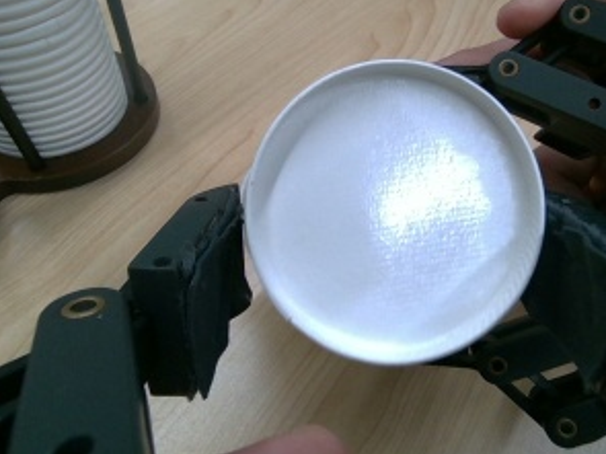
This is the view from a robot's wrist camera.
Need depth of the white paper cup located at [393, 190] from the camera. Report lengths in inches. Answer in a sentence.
The white paper cup located at [393, 190] appears at a camera distance of 3.6 inches.
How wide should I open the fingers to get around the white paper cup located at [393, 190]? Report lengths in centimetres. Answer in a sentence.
The width of the white paper cup located at [393, 190] is 6.0 centimetres.
